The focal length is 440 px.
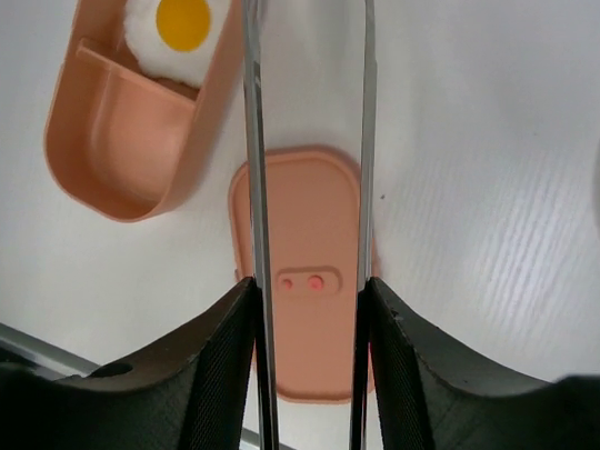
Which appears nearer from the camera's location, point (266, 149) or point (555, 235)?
point (555, 235)

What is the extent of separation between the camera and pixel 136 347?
366mm

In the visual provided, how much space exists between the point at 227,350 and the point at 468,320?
0.236m

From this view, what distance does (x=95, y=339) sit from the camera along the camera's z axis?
0.376 metres

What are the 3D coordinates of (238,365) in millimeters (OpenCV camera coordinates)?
(-14, 33, 103)

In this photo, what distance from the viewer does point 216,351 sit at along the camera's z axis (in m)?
0.088

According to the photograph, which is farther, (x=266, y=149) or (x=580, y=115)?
(x=266, y=149)

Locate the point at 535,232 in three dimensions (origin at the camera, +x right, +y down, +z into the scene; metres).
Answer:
(0.148, 0.005, 0.266)

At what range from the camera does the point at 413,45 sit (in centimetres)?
26.7

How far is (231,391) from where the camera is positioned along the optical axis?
0.316ft

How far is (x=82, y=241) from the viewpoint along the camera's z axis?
362mm

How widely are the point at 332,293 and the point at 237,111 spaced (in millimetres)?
144

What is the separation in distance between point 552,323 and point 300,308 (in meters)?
0.168

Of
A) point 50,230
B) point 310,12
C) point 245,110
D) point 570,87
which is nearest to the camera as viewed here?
point 570,87

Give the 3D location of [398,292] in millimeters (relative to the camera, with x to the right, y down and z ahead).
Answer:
(68, 47, 297)

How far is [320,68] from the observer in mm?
285

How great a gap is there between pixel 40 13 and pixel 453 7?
0.302 meters

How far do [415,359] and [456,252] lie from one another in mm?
218

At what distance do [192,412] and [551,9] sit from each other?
0.934 feet

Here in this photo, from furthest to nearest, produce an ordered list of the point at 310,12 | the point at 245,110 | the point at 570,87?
the point at 245,110 → the point at 310,12 → the point at 570,87

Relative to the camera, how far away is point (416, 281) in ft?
0.960

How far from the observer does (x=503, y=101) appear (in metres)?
0.258

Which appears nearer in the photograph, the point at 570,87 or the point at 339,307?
the point at 570,87
